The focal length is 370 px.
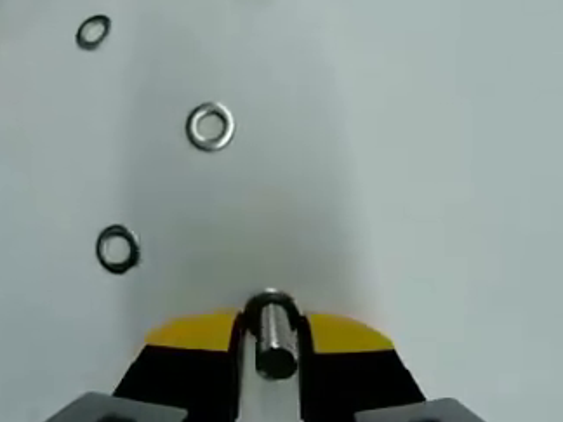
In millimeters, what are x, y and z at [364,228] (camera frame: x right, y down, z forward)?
(31, 7, 137)

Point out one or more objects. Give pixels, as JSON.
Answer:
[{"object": "small bolt", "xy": [275, 339]}]

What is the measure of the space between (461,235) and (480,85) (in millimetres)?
69

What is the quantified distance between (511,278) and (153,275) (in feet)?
0.490

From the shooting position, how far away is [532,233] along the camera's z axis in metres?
0.141

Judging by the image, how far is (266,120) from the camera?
5.47 inches

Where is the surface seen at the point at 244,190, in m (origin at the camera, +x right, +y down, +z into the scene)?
(-0.014, -0.008, 0.136)

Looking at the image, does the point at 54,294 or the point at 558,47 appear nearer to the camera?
the point at 54,294

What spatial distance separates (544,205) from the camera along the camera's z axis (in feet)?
0.466

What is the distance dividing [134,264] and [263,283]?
0.049 m

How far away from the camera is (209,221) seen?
5.31 inches

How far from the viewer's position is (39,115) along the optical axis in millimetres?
134

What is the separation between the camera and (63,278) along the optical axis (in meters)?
0.130

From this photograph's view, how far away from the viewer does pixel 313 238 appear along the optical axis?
0.447 feet

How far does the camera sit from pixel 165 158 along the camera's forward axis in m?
0.136

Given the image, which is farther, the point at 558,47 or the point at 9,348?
the point at 558,47
